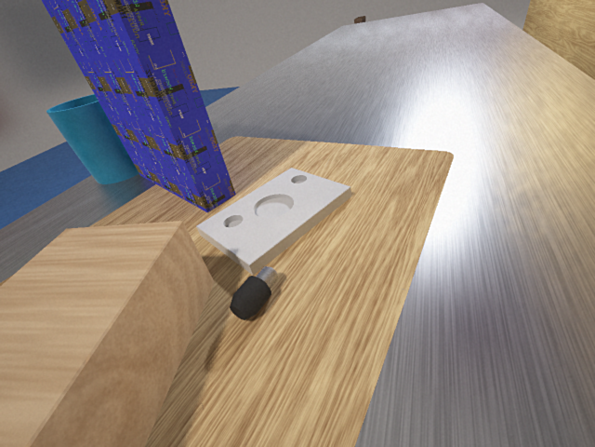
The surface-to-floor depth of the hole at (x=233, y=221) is 0.6 centimetres.
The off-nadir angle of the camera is 53°.
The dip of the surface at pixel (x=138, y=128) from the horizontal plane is 90°.
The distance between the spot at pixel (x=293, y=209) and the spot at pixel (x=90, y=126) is 27.8 centimetres.
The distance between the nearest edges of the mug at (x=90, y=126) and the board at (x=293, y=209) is 20.3 centimetres.
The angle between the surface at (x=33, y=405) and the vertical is 90°.
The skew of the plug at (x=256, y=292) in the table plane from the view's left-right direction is 58°.
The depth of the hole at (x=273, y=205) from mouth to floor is 0.4 centimetres.
